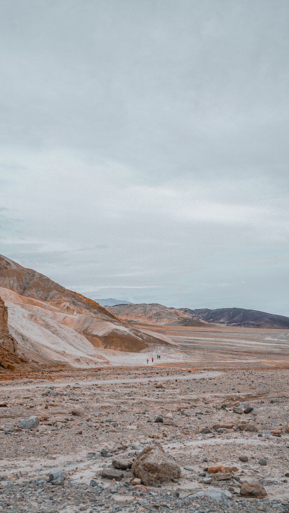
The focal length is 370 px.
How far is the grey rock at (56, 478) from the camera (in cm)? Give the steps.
Opposite edges: (49, 477), (64, 477)
Actual span ~ 24.5 cm
Span in the image = 64 - 49 = 15 px
Distance = focal length * actual span / span in the image = 370 * 24.5 / 15 = 604.3 cm
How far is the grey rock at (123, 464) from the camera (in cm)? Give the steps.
Opposite edges: (112, 461), (132, 464)
Actual span ~ 36.8 cm
Span in the image = sqrt((132 - 112)**2 + (464 - 461)**2) = 20 px
Distance = focal length * actual span / span in the image = 370 * 36.8 / 20 = 680.8 cm
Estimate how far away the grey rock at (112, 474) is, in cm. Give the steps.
Opposite edges: (101, 471), (123, 476)
Actual span ~ 37.9 cm
Span in the image = sqrt((123 - 101)**2 + (476 - 471)**2) = 23 px
Distance = focal length * actual span / span in the image = 370 * 37.9 / 23 = 609.7 cm
